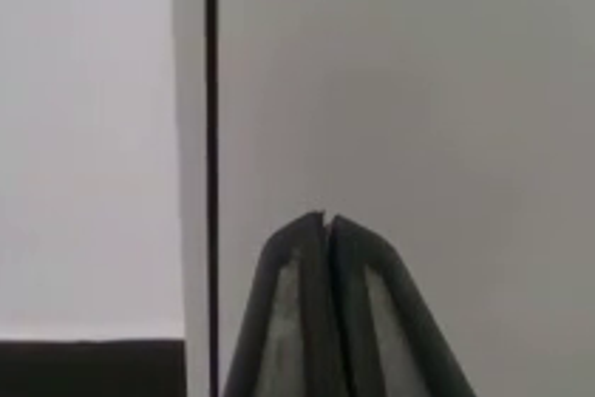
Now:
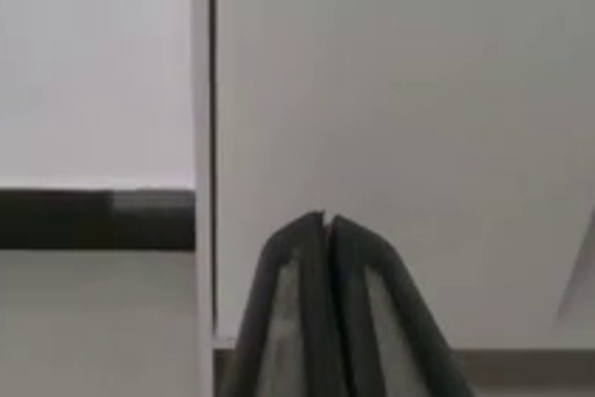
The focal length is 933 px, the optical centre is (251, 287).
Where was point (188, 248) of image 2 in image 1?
[182, 396]
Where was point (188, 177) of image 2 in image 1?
[180, 327]
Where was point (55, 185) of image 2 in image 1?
[19, 336]
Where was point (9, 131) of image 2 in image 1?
out of view
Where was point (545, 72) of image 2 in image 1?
out of view
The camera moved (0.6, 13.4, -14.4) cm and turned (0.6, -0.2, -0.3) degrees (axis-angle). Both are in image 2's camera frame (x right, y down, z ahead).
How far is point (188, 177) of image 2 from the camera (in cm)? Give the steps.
Match in image 1: (180, 327)
Lens distortion: small
With the camera's turn undone = (180, 327) rotated by (-0.6, 0.2, 0.3) degrees = (183, 336)
Disparity in y = 336 - 177 = 159 px
Pixels from centre = 336 - 287 = 49 px
Depth = (focal length * move down - pixels from centre * move ahead) / disparity = (933 * 13.4 - 49 * (-14.4)) / 159 = (12502.2 - (-705.6)) / 159 = 13207.8 / 159 = 83.1 cm
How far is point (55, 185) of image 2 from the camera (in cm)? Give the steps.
Match in image 1: (19, 336)
Lens distortion: small
With the camera's turn undone = (19, 336) rotated by (-0.6, 0.2, 0.3) degrees = (22, 345)
Disparity in y = 345 - 185 = 160 px
Pixels from centre = 345 - 287 = 58 px
Depth = (focal length * move down - pixels from centre * move ahead) / disparity = (933 * 13.4 - 58 * (-14.4)) / 160 = (12502.2 - (-835.2)) / 160 = 13337.4 / 160 = 83.4 cm
